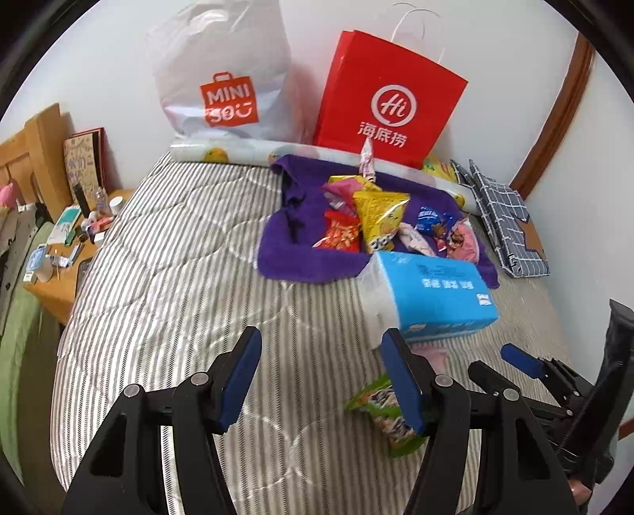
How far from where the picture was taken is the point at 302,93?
0.415m

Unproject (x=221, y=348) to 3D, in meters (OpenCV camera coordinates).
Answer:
(-0.089, 0.069, 0.195)

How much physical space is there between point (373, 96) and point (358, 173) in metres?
0.151

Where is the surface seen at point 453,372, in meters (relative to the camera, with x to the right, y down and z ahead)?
(0.152, 0.119, 0.234)

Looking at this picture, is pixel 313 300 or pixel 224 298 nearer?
pixel 224 298

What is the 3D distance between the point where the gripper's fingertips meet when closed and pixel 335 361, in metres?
0.100

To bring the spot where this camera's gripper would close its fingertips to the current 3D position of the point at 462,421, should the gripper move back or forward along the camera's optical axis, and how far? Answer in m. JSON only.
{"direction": "back", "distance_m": 0.077}

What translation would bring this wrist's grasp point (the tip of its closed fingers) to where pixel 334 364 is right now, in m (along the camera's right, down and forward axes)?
(0.011, 0.053, 0.083)

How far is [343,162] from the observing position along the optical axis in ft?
1.269

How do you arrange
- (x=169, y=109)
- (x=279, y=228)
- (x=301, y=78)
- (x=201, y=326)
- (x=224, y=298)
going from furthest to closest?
(x=301, y=78) > (x=169, y=109) > (x=279, y=228) > (x=224, y=298) > (x=201, y=326)

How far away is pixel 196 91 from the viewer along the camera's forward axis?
0.893 ft

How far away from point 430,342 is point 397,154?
0.365 m

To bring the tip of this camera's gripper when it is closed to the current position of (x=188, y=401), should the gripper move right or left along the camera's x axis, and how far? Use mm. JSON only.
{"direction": "left", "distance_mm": 43}

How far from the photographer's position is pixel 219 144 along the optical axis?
33.3cm

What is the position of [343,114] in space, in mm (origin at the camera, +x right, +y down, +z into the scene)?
(38, -279, 374)

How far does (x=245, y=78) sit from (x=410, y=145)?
33.1cm

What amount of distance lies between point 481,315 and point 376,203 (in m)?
0.178

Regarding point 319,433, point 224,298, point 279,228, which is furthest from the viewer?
point 279,228

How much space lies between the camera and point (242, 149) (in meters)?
0.344

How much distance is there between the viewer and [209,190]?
319 mm

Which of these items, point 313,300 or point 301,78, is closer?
point 313,300

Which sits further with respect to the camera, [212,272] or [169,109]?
[169,109]

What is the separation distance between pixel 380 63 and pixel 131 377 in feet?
1.741

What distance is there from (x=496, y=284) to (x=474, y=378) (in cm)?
27.5

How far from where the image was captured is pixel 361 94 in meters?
0.340

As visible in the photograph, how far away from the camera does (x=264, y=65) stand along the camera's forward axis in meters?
0.254

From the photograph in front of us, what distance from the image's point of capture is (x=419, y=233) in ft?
1.219
